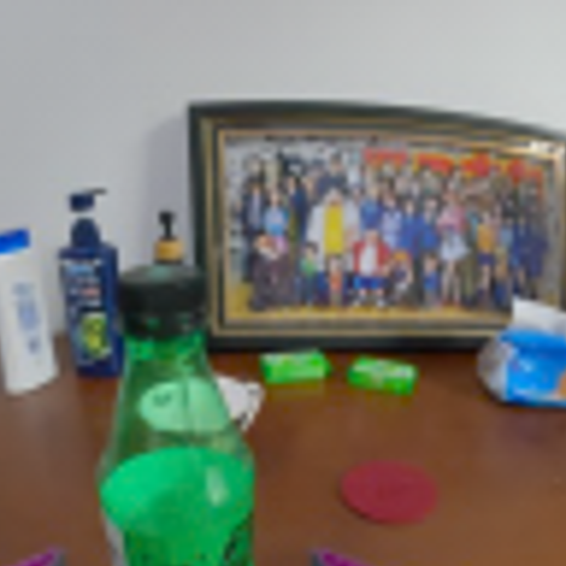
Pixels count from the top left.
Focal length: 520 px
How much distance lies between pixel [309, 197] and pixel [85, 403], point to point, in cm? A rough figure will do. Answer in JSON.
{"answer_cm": 41}
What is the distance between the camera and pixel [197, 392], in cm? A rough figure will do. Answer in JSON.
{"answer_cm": 18}
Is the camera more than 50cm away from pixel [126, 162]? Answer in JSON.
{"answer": true}
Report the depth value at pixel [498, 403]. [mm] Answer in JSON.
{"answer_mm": 598}
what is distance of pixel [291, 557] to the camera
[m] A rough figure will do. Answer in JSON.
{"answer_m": 0.35}
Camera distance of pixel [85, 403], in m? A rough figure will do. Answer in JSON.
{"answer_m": 0.57}
